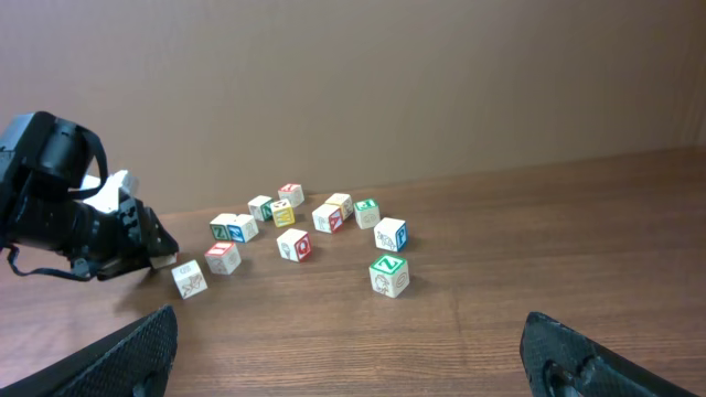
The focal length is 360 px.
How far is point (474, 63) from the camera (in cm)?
54.1
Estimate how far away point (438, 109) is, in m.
0.576
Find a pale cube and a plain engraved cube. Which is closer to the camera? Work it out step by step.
Pale cube: at (292, 242), depth ~ 45.6 cm
Plain engraved cube: at (388, 268), depth ~ 37.2 cm
Comparison: 37.2 < 45.6
Closer to the camera: plain engraved cube
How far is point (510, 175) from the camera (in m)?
0.591
